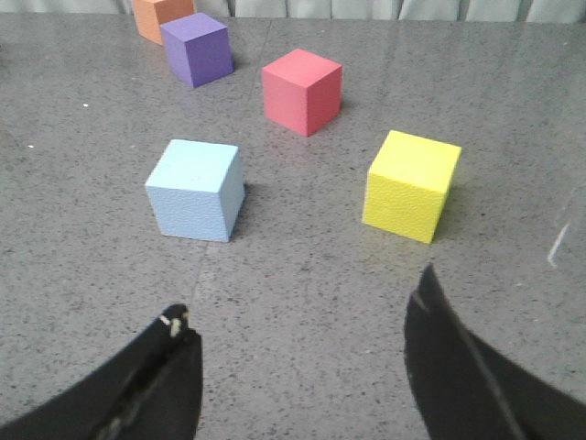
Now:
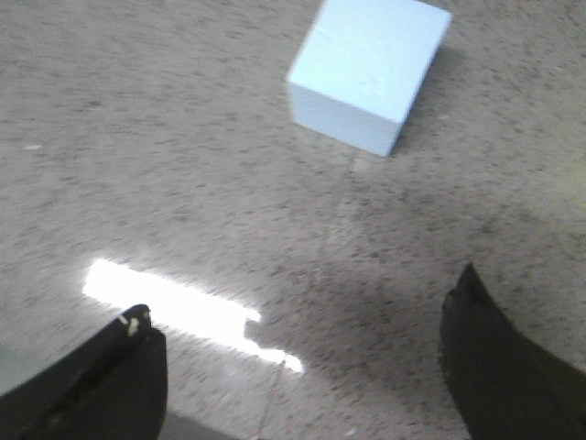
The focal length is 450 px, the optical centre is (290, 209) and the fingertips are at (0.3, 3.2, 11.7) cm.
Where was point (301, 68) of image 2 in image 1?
[153, 178]
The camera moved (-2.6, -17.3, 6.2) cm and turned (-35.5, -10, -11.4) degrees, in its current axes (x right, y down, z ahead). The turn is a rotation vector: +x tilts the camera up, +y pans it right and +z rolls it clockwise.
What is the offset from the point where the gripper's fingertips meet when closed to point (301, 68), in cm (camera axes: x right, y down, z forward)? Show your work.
In image 1: (153, 178)
Lens distortion: small
With the camera's turn undone = (153, 178) rotated by (35.5, 10, 11.4) degrees = (254, -180)
Disparity in y = -180 − 68 = -248 px
Pixels from centre = -180 − 209 = -389 px
Depth = (focal length × move down − pixels from centre × move ahead) ÷ disparity = (450 × (-17.3) − (-389) × 6.2) ÷ (-248) = (-7785 − (-2411.8)) ÷ (-248) = -5373.2 ÷ (-248) = 21.7 cm
Right of the camera = (x − centre x) × depth ÷ focal length = (301 − 290) × 21.7 ÷ 450 = 0.5 cm
Down from the camera = (y − centre y) × depth ÷ focal length = (68 − 209) × 21.7 ÷ 450 = -6.8 cm
From the fingertips = (right, down, depth) − fingertips = (0.5, -6.8, 21.7) − (0.3, 3.2, 11.7) = (0.2, -10.0, 10.0) cm
Between the fingers? no
